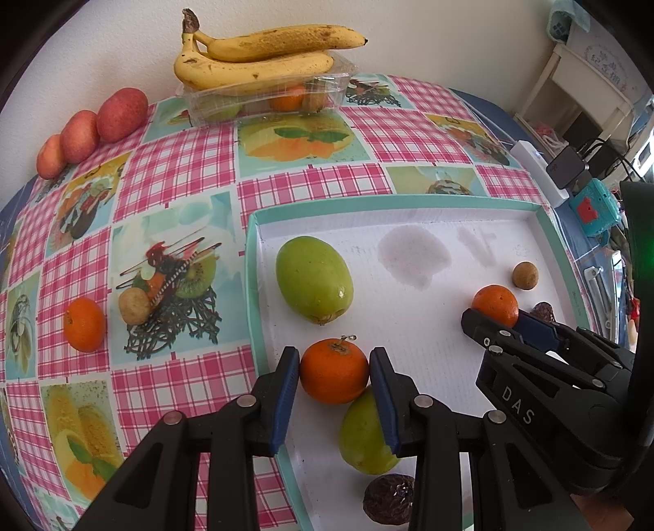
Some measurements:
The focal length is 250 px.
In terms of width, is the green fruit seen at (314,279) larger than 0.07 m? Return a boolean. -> False
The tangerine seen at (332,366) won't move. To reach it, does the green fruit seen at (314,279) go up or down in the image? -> down
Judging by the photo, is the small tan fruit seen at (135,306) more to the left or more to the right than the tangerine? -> left
